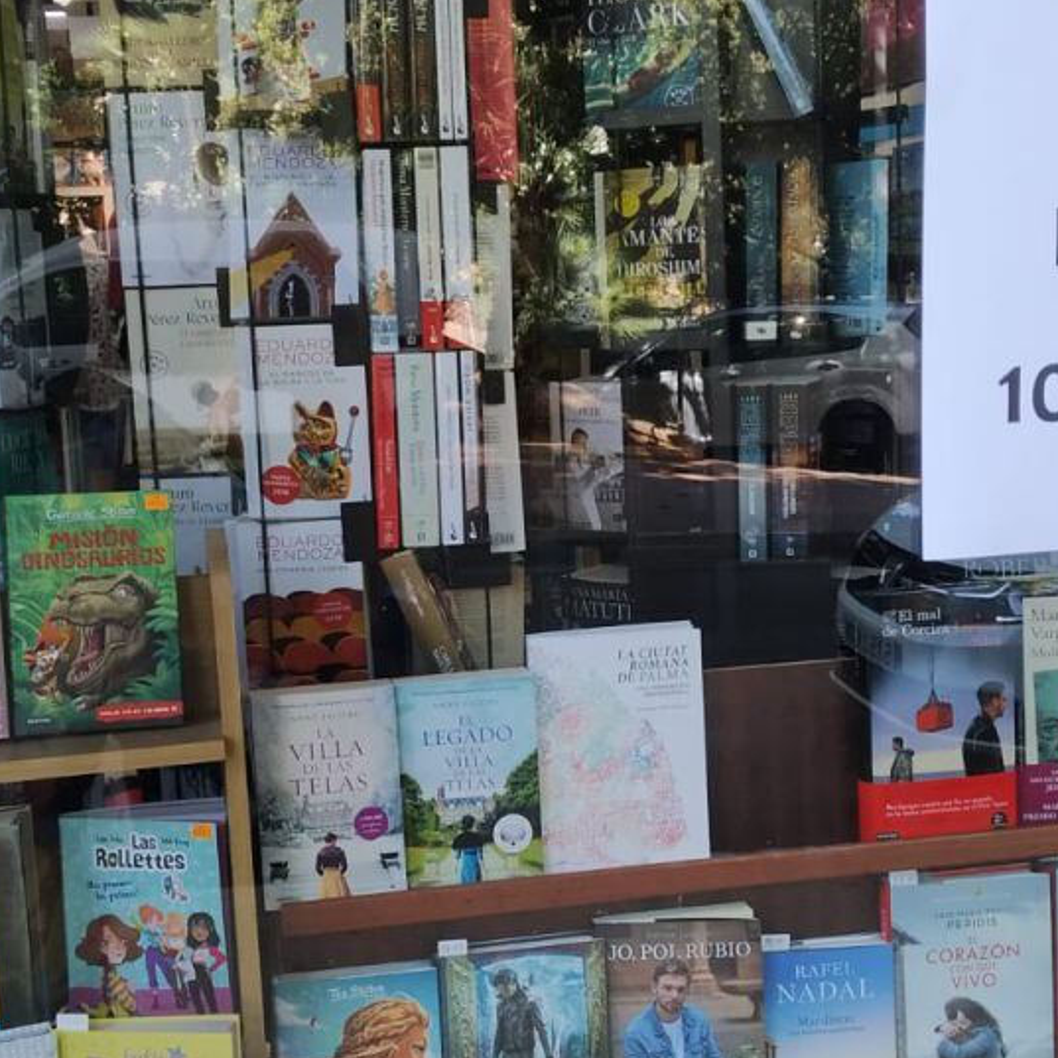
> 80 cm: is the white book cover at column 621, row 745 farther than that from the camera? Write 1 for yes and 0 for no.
1
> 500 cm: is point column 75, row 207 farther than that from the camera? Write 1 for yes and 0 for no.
0
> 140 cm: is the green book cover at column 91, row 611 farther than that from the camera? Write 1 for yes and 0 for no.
1
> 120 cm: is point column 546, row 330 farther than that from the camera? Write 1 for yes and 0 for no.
1
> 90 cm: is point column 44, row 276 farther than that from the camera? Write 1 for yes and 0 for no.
1
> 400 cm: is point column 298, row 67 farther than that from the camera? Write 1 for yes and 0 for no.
0
